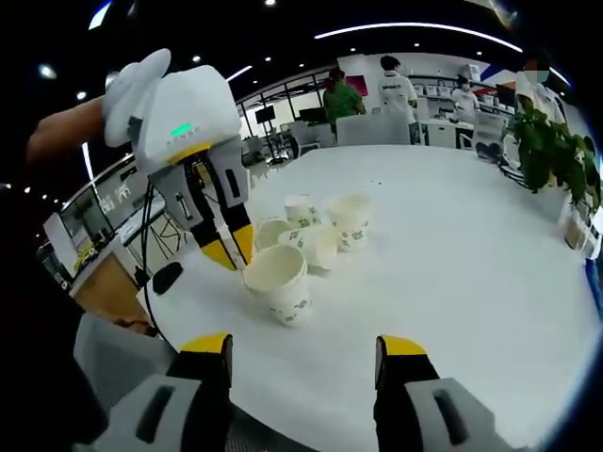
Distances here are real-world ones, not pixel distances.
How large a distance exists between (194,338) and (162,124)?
0.314 meters

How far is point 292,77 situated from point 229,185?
5807 mm

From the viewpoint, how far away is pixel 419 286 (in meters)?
0.245

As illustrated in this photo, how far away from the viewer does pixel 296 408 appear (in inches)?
6.30

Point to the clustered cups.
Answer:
(325, 231)

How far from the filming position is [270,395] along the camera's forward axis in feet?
0.580

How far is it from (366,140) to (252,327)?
42.98 inches

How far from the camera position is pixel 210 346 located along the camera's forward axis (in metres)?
0.086

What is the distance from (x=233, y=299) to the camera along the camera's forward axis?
1.046 ft

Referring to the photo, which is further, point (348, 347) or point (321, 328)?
point (321, 328)

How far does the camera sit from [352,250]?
0.338 metres

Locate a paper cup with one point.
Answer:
(280, 280)

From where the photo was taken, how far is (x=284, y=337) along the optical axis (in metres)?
0.241

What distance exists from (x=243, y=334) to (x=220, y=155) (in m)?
0.237

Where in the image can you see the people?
(341,96)

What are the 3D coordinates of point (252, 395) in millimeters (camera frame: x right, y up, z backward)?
(-62, -185, -180)

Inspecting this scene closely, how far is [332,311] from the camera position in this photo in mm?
258

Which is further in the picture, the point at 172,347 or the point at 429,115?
the point at 429,115

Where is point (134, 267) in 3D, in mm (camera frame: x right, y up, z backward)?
(-1869, -287, -1584)

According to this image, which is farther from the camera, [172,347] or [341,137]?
[341,137]
